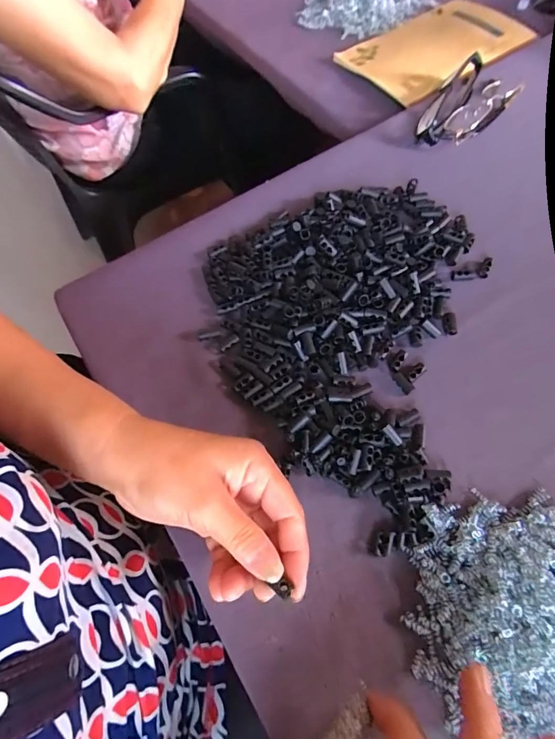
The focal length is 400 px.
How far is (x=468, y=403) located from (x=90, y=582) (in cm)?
29.4

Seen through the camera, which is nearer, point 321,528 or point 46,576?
point 46,576

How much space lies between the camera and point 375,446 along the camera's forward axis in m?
0.291

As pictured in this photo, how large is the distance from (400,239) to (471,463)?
0.658ft

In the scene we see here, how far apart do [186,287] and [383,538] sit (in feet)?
0.861

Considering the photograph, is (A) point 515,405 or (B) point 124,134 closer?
(A) point 515,405

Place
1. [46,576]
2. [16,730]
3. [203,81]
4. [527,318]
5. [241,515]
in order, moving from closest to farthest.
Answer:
1. [16,730]
2. [46,576]
3. [241,515]
4. [527,318]
5. [203,81]

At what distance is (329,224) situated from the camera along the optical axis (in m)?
0.362

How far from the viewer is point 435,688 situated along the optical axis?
24.1 centimetres

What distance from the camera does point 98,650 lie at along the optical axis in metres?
0.231

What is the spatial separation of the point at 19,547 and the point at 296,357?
0.217 meters

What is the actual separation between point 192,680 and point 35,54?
67.3 centimetres

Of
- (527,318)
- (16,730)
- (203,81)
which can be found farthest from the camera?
(203,81)

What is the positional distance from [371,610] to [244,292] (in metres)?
0.258

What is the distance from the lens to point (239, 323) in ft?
1.140

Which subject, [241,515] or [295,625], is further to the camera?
[295,625]

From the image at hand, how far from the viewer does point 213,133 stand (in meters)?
0.712

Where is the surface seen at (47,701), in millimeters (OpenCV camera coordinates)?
(-99, 143, 173)

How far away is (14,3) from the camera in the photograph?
1.331 ft

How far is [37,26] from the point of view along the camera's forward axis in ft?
1.404

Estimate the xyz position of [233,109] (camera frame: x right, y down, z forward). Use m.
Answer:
(-0.074, -0.433, 0.672)

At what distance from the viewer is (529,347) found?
338 millimetres

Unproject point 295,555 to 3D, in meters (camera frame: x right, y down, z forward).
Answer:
(0.010, 0.106, 0.229)
